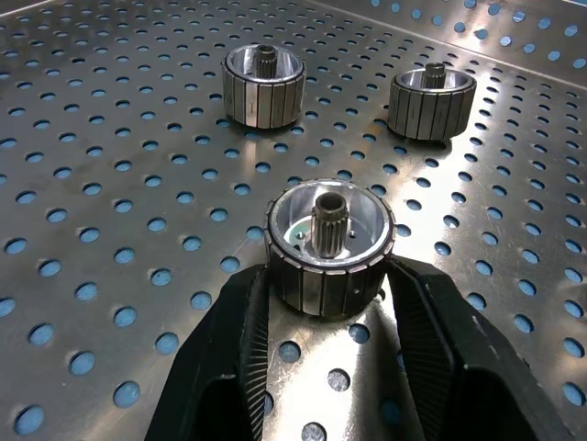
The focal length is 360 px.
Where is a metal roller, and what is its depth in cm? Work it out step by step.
Pixel: (431, 98)
Edges: (389, 97), (472, 105)
Span in the image = sqrt((472 - 389)^2 + (105 - 97)^2) = 83 px
Physical span: about 3.8 cm
Distance = focal length * physical span / span in the image = 360 * 3.8 / 83 = 16.5 cm
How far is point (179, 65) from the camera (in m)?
0.21
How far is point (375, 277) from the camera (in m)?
0.10
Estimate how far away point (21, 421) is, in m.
0.09
